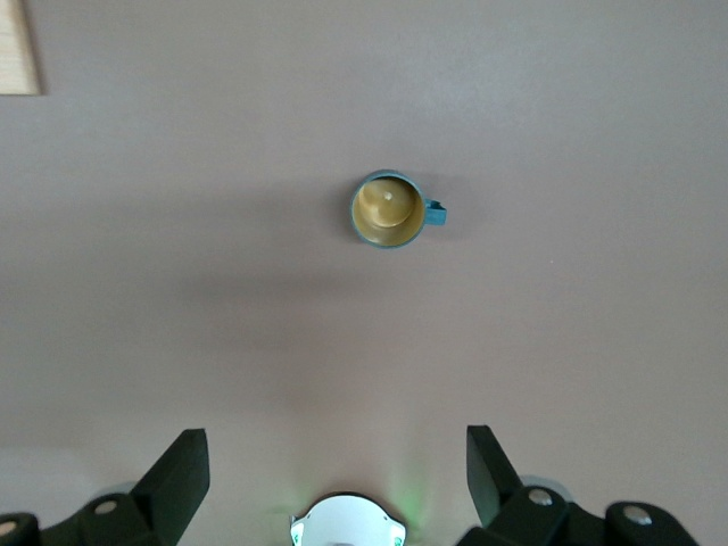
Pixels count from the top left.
Quick check: is the cup left or right of the hand in the frame?
right

Which horizontal direction in the frame should the gripper slide to get away from the small handle?
left

